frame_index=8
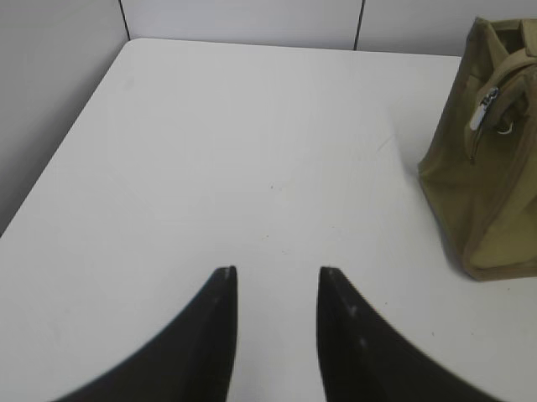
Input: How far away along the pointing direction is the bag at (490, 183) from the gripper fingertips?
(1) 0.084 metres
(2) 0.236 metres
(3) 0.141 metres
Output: 2
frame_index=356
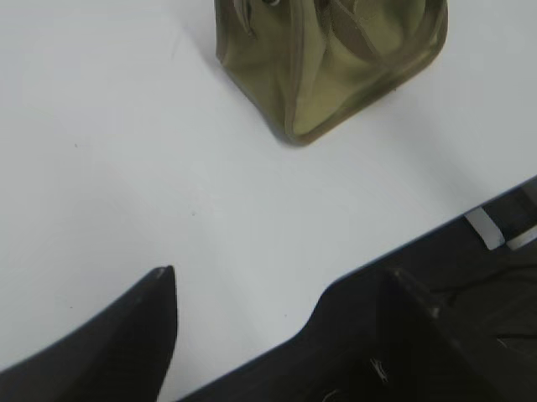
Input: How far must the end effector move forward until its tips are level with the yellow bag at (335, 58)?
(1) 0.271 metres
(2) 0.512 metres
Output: 1
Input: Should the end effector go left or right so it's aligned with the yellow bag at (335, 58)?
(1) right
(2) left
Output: 1
